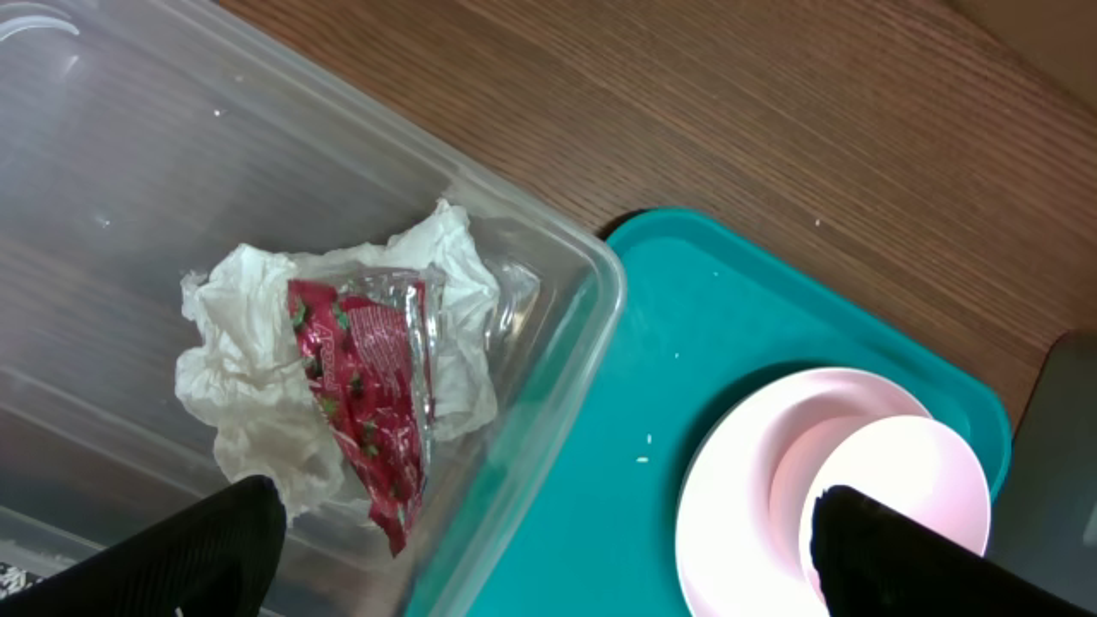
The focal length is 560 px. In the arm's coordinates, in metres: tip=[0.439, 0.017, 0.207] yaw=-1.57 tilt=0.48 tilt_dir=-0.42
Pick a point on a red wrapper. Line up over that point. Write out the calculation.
Red wrapper: at (364, 319)
Spot straight below the gripper: (472, 371)
Error right in the image ~ -0.047 m
Error up in the image ~ 0.026 m
Image right, in the arm's axes = (cos(yaw), sin(yaw)) = (cos(-1.57), sin(-1.57)) = (0.001, -1.000)
Image up, in the arm's axes = (-sin(yaw), cos(yaw)) = (1.000, 0.001)
Move = error right * image right + error up * image up = -0.047 * (0.001, -1.000) + 0.026 * (1.000, 0.001) = (0.026, 0.047) m
Goal = tip + move = (0.439, 0.017) + (0.026, 0.047) = (0.465, 0.064) m
Distance to move = sqrt(0.026**2 + 0.047**2) = 0.054 m
Lined up before moving (within 0.02 m)? 0.054 >= 0.02, so no
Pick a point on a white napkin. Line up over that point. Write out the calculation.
White napkin: at (242, 386)
Spot straight below the gripper: (472, 371)
Error right in the image ~ -0.102 m
Error up in the image ~ -0.005 m
Image right, in the arm's axes = (cos(yaw), sin(yaw)) = (cos(-1.57), sin(-1.57)) = (0.001, -1.000)
Image up, in the arm's axes = (-sin(yaw), cos(yaw)) = (1.000, 0.001)
Move = error right * image right + error up * image up = -0.102 * (0.001, -1.000) + (-0.005) * (1.000, 0.001) = (-0.005, 0.102) m
Goal = tip + move = (0.439, 0.017) + (-0.005, 0.102) = (0.434, 0.119) m
Distance to move = sqrt((-0.005)**2 + 0.102**2) = 0.102 m
Lined up before moving (within 0.02 m)? 0.102 >= 0.02, so no
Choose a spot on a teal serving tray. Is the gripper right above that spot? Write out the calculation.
Teal serving tray: at (732, 323)
Spot straight below the gripper: (472, 371)
Error right in the image ~ 0.155 m
Error up in the image ~ 0.022 m
Image right, in the arm's axes = (cos(yaw), sin(yaw)) = (cos(-1.57), sin(-1.57)) = (0.001, -1.000)
Image up, in the arm's axes = (-sin(yaw), cos(yaw)) = (1.000, 0.001)
Move = error right * image right + error up * image up = 0.155 * (0.001, -1.000) + 0.022 * (1.000, 0.001) = (0.022, -0.155) m
Goal = tip + move = (0.439, 0.017) + (0.022, -0.155) = (0.461, -0.138) m
Distance to move = sqrt(0.022**2 + (-0.155)**2) = 0.157 m
Lined up (within 0.02 m)? 0.157 >= 0.02, so no
